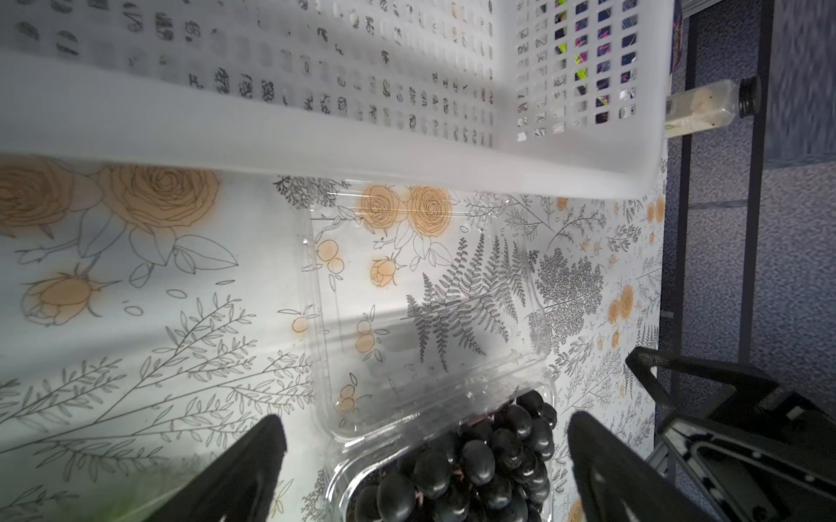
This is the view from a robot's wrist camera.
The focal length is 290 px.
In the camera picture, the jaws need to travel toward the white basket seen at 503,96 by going up.
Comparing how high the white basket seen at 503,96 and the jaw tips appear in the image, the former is higher.
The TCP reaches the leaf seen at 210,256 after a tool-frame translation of 4.0 in left, 1.0 in up and 2.5 in forward.
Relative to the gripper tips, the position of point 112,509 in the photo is lower.
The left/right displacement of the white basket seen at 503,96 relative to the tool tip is 2.6 in right.
